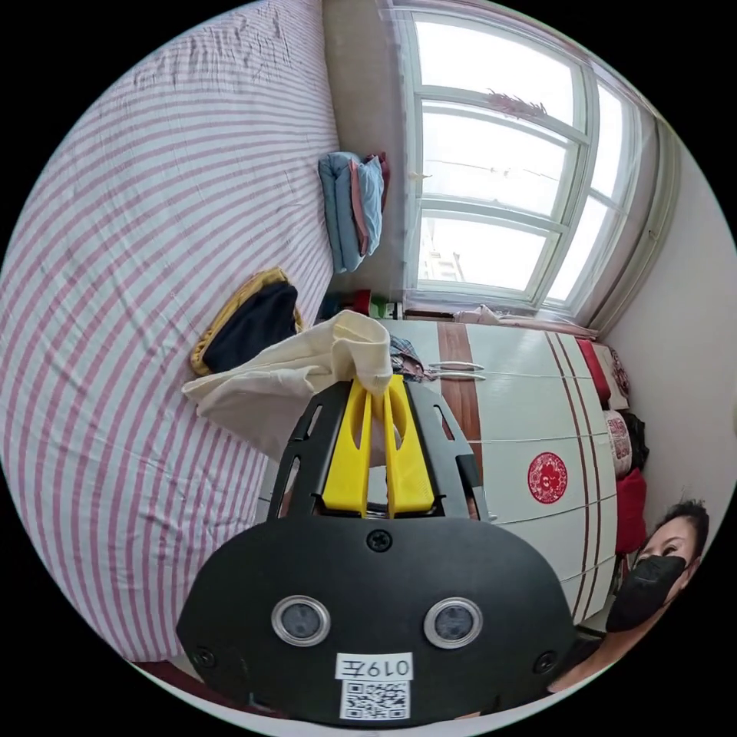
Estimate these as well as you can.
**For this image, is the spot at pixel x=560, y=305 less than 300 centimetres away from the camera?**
Yes

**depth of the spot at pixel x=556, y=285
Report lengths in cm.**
147.1 centimetres

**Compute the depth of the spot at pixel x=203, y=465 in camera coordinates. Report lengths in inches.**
11.5 inches

